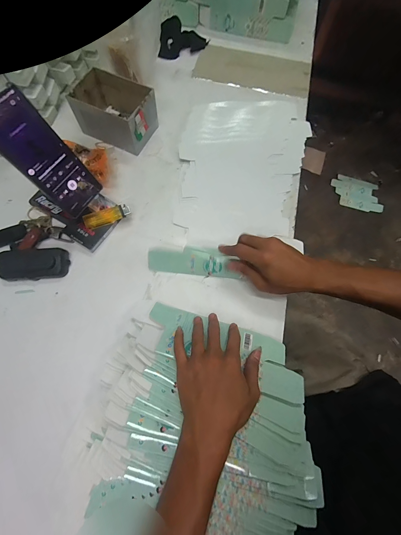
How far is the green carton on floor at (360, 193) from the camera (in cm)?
130.5
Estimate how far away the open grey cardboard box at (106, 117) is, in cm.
49.9
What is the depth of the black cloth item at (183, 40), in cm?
61.2
